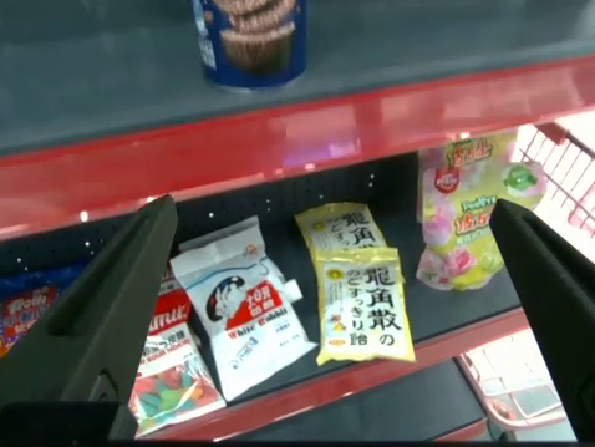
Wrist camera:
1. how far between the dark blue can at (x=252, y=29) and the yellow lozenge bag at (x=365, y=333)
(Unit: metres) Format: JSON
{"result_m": 0.440}
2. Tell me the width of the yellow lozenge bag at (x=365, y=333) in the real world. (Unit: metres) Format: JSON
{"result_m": 0.123}
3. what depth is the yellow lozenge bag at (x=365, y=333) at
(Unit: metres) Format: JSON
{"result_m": 0.561}
